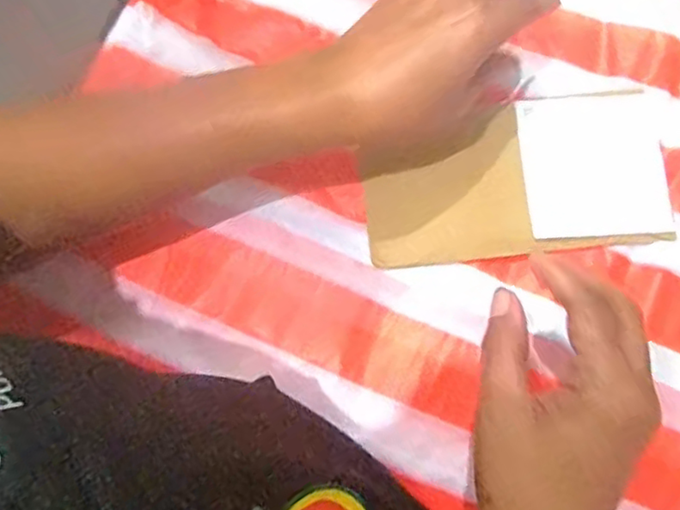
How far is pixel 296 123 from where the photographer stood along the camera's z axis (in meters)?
0.320

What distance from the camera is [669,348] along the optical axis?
14.40 inches

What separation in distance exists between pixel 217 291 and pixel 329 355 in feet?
0.251

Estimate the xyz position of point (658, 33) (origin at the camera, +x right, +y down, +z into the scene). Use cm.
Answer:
(21.2, -14.7, 40.3)

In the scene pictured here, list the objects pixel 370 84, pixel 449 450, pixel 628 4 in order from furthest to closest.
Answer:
1. pixel 628 4
2. pixel 449 450
3. pixel 370 84

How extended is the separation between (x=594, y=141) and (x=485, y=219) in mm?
89

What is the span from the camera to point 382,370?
37.7 centimetres

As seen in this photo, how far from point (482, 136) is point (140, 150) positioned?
20.1 cm

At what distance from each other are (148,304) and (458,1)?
246mm

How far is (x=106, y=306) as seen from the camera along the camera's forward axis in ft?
1.303

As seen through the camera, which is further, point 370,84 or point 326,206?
point 326,206

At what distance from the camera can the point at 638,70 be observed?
400mm

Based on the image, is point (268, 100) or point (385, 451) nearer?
point (268, 100)

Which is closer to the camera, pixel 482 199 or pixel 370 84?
pixel 370 84

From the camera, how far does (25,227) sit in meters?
0.320

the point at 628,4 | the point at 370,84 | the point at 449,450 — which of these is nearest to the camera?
the point at 370,84

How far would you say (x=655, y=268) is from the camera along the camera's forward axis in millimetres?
377

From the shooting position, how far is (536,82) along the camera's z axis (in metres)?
0.406

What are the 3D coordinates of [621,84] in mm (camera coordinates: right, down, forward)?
(183, -111, 400)

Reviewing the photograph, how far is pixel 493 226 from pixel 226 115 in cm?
17.0

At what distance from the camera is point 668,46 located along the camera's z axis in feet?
1.316

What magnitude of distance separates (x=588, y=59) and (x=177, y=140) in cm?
26.7

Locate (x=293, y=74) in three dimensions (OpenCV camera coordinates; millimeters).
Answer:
(-23, -90, 315)
